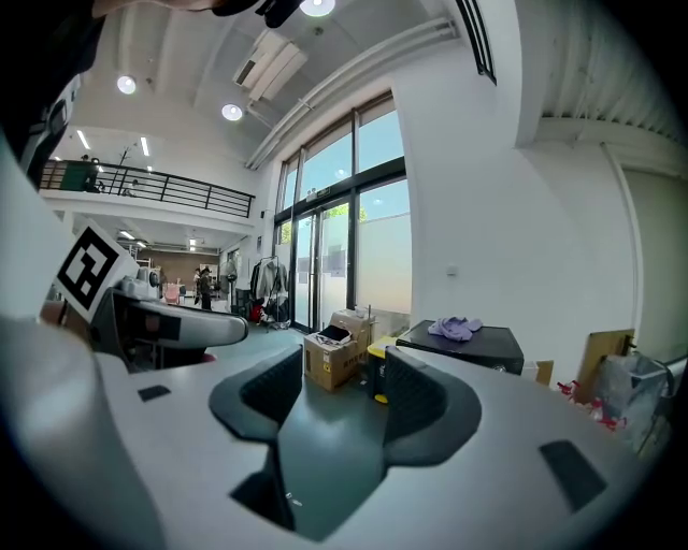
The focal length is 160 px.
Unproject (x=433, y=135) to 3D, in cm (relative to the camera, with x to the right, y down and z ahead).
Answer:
(99.0, -147.2, 134.6)

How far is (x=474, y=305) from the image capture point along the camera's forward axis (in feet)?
3.69

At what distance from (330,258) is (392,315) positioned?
137.8 cm

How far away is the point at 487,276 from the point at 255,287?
12.554 ft

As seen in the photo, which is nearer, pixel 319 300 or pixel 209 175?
pixel 319 300

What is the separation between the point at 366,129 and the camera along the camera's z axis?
235.7 centimetres

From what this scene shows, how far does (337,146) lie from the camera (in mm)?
2806

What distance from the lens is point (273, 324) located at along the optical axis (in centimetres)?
303.0

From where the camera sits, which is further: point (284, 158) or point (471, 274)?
point (284, 158)

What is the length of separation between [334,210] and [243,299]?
3212 millimetres

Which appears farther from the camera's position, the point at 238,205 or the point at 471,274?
the point at 238,205

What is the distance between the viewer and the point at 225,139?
10.833 ft

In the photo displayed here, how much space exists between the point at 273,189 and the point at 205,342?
15.949 feet

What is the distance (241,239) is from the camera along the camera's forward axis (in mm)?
4927

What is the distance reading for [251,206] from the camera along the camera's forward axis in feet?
14.30

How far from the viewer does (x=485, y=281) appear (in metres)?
1.08

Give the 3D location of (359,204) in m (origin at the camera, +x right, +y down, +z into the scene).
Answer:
(0.243, -1.002, 2.403)

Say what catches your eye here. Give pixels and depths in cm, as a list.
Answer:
- machine (469, 347): 57.2 cm
